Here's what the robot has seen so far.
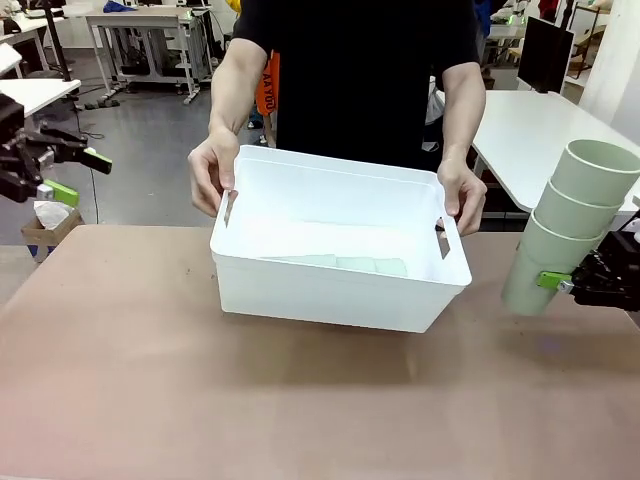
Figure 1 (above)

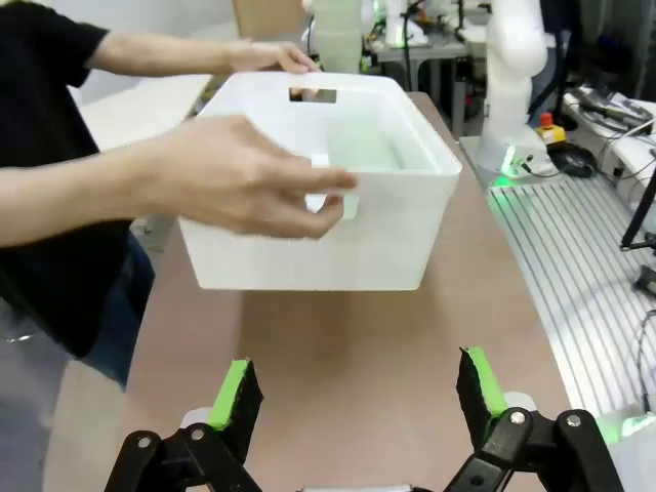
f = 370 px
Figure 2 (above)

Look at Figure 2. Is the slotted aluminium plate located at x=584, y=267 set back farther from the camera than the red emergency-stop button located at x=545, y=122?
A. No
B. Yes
A

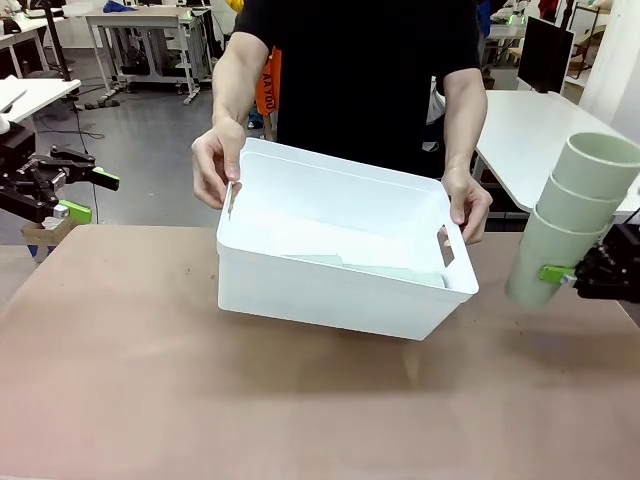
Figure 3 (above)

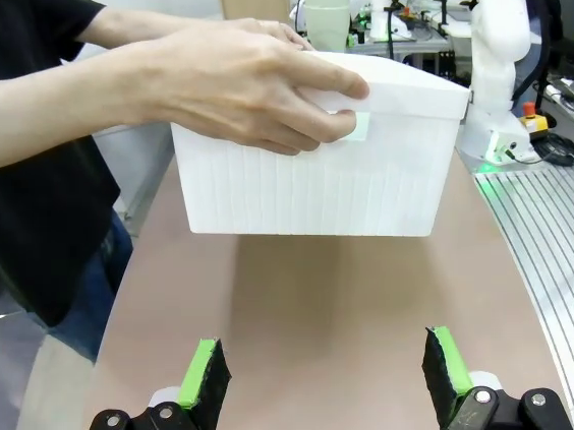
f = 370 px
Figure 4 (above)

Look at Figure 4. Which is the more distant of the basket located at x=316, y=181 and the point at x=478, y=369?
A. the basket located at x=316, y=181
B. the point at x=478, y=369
B

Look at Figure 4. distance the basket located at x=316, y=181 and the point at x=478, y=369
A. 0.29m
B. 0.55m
A

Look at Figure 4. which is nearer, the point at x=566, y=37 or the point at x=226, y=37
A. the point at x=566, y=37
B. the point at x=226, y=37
B

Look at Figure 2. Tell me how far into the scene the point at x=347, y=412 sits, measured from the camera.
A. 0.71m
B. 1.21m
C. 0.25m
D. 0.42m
D

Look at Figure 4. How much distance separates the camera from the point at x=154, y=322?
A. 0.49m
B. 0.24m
A

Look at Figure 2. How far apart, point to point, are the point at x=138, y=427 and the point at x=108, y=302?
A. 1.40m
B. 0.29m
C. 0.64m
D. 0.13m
B

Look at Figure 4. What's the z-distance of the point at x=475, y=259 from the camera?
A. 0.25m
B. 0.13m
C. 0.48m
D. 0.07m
C

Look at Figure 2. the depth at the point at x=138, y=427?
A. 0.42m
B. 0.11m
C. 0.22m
A

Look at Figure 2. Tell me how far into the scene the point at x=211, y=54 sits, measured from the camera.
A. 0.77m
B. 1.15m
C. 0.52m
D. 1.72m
C

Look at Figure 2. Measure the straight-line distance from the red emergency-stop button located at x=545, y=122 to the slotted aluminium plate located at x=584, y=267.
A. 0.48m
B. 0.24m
A

